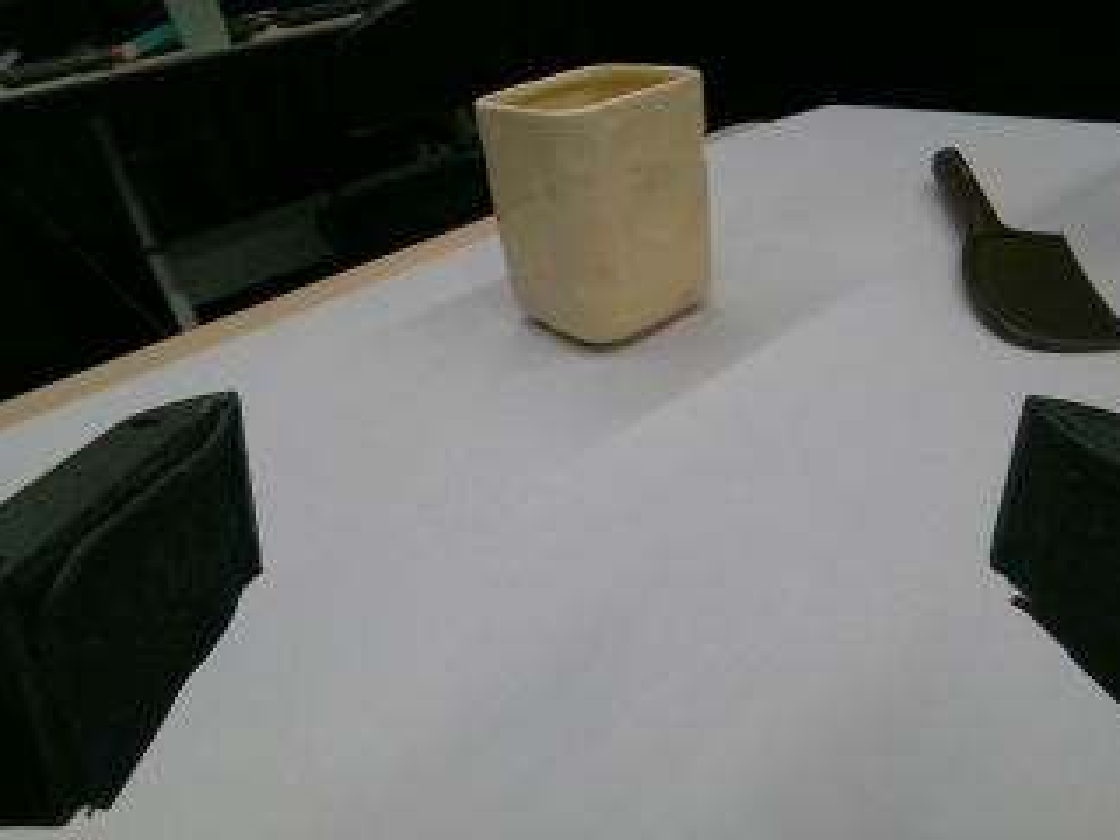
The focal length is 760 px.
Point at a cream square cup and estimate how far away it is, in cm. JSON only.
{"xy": [593, 131], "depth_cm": 30.5}
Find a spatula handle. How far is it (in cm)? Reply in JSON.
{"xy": [950, 166], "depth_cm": 44.8}
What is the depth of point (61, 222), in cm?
154.1
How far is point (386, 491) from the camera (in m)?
0.295
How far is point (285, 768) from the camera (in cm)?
19.8
